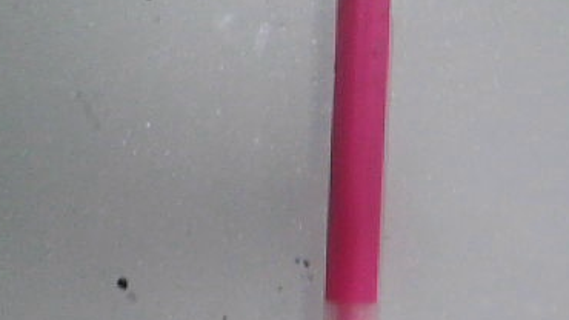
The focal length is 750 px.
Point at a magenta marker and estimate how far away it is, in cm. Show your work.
Location: (357, 100)
Opposite edges: (329, 191), (381, 194)
Apparent size = √((381 - 329)² + (194 - 191)²) = 52 px
Real size ≈ 1.6 cm
Depth = focal length · real size / apparent size = 750 · 1.6 / 52 = 23.1 cm
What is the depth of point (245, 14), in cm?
23.5
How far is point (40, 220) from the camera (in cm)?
23.2
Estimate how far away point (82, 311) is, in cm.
23.2
